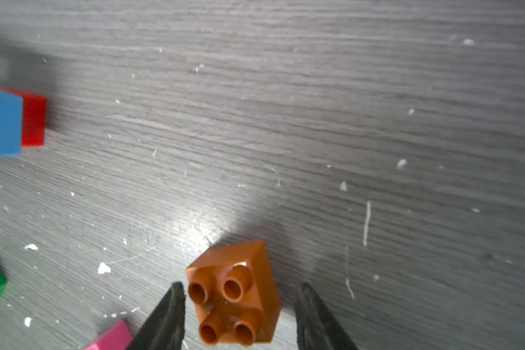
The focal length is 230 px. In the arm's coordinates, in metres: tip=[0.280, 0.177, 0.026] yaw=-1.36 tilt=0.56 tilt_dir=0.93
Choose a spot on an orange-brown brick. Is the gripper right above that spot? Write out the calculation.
Orange-brown brick: pixel (235, 303)
Going straight down, the gripper lands at: (247, 293)
Gap right in the picture ≈ -0.004 m
Gap up in the picture ≈ -0.002 m
Picture right, in the arm's axes = (cos(yaw), sin(yaw)) = (cos(-1.36), sin(-1.36)) = (0.209, -0.978)
Picture up, in the arm's axes = (-sin(yaw), cos(yaw)) = (0.978, 0.209)
Move = gap right * picture right + gap up * picture up = -0.004 * (0.209, -0.978) + (-0.002) * (0.978, 0.209) = (-0.003, 0.003) m
New position = tip + move = (0.280, 0.177) + (-0.003, 0.003) = (0.277, 0.180) m
Length of the move = sqrt((-0.003)^2 + 0.003^2) = 0.004 m
Lined up (within 0.02 m)? 0.004 < 0.02, so yes
